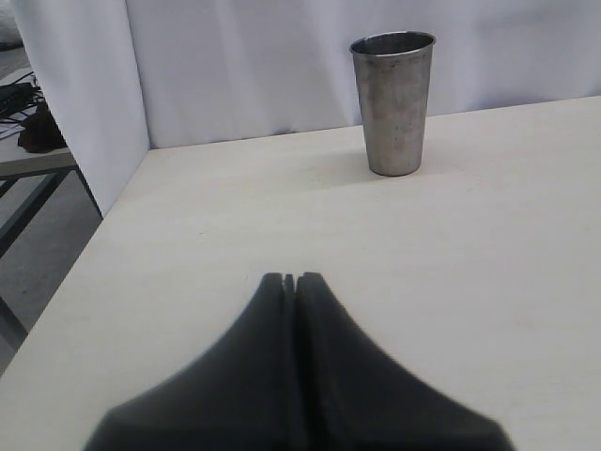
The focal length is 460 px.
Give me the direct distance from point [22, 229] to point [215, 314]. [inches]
38.4 inches
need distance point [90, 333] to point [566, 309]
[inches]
15.0 inches
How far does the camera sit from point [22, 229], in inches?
45.4 inches
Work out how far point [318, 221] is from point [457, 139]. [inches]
9.4 inches
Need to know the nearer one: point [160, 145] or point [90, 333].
Point [90, 333]
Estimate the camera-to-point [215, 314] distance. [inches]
15.6 inches
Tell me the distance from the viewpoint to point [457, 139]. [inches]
23.8 inches
